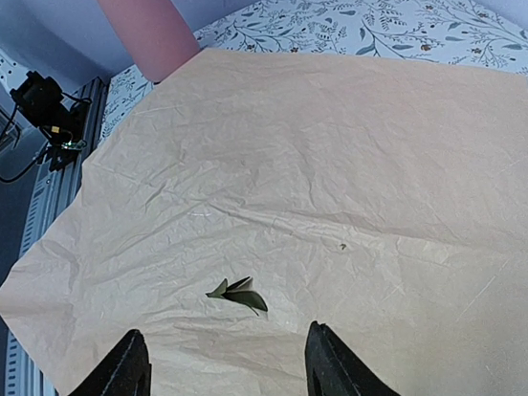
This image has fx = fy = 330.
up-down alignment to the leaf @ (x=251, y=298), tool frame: 12 cm down
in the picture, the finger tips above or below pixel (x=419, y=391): above
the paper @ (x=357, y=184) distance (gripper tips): 24 cm
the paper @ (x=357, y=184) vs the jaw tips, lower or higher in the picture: higher
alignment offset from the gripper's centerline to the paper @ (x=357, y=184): 13 cm right; 4 cm down
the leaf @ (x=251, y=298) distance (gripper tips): 18 cm
